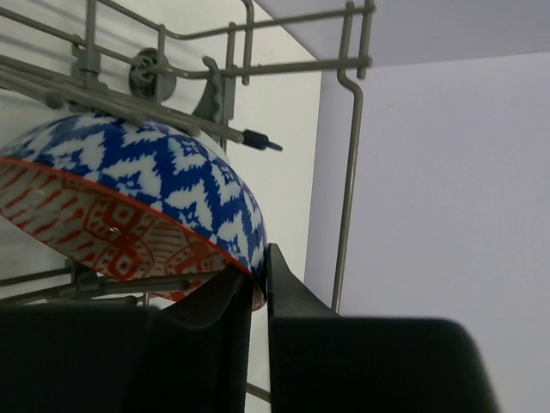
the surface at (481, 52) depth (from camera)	17.2in
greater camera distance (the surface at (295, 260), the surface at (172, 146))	the surface at (295, 260)
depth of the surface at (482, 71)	17.7in
